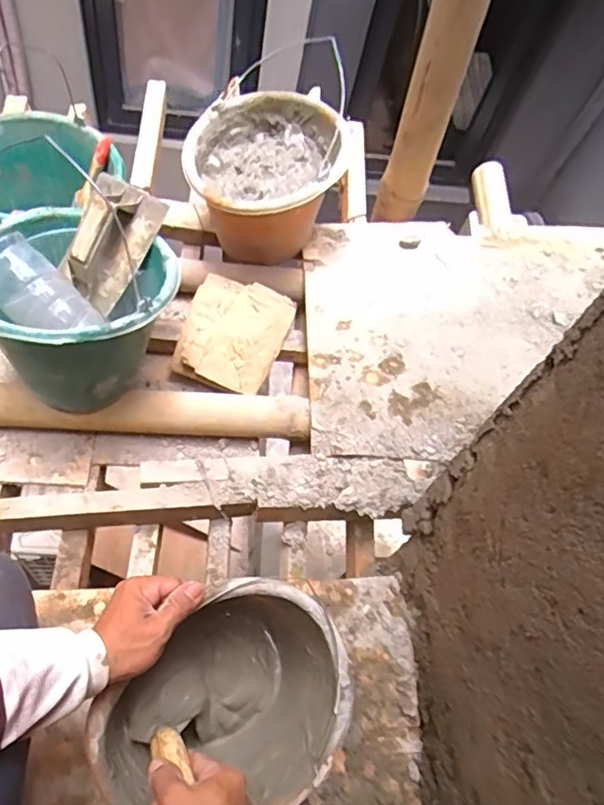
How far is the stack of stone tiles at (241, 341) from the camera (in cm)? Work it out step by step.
Endpoints: (258, 283), (217, 388)
True size ≈ 17.9 cm
Size in the image = √((258 - 217)² + (388 - 283)²) = 113 px
Focal length ≈ 570 px
Distance from the camera = focal length × true size / size in the image = 570 × 17.9 / 113 = 90.3 cm
